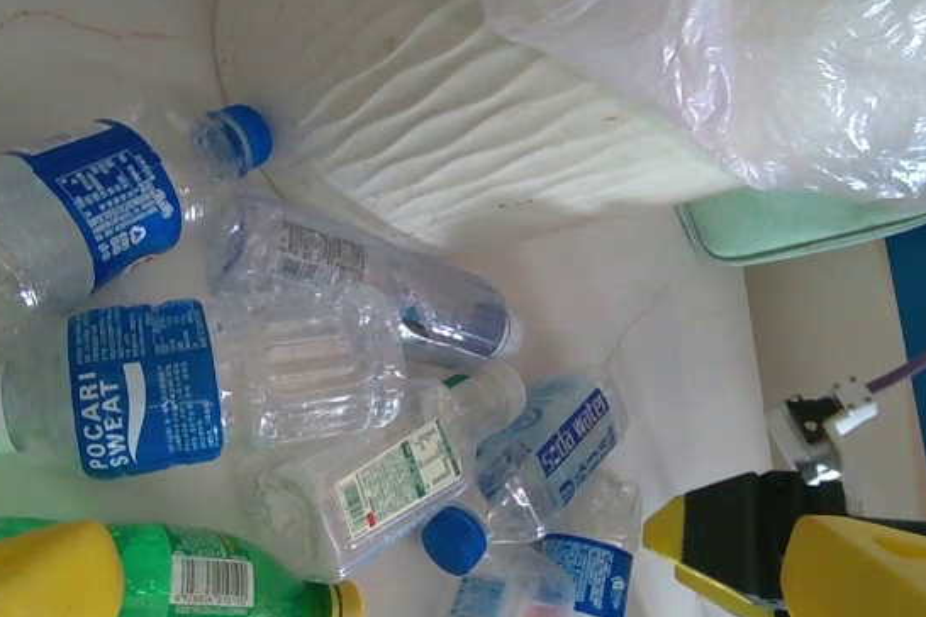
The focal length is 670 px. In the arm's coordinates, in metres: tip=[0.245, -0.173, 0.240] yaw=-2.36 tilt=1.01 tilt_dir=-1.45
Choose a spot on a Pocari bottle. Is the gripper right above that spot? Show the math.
Pocari bottle: pixel (141, 387)
Where the gripper would land: (37, 524)
Offset right in the picture ≈ 0.010 m
Offset up in the picture ≈ 0.045 m
Picture right, in the arm's axes = (cos(yaw), sin(yaw)) = (cos(-2.36), sin(-2.36)) = (-0.710, -0.704)
Picture up, in the arm's axes = (-sin(yaw), cos(yaw)) = (0.704, -0.710)
Move = offset right · picture right + offset up · picture up = 0.010 · (-0.710, -0.704) + 0.045 · (0.704, -0.710) = (0.025, -0.039) m
Goal = tip + move = (0.245, -0.173) + (0.025, -0.039) = (0.270, -0.212) m
Length of the move = √(0.025² + (-0.039)²) = 0.046 m
Lined up (within 0.02 m)? 0.046 ≥ 0.02, so no
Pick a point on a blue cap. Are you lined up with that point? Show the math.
Blue cap: pixel (455, 536)
Where the gripper would land: (37, 524)
Offset right in the picture ≈ 0.185 m
Offset up in the picture ≈ -0.009 m
Picture right, in the arm's axes = (cos(yaw), sin(yaw)) = (cos(-2.36), sin(-2.36)) = (-0.710, -0.704)
Picture up, in the arm's axes = (-sin(yaw), cos(yaw)) = (0.704, -0.710)
Move = offset right · picture right + offset up · picture up = 0.185 · (-0.710, -0.704) + (-0.009) · (0.704, -0.710) = (-0.138, -0.124) m
Goal = tip + move = (0.245, -0.173) + (-0.138, -0.124) = (0.107, -0.297) m
Length of the move = √((-0.138)² + (-0.124)²) = 0.186 m
Lined up (within 0.02 m)? 0.186 ≥ 0.02, so no
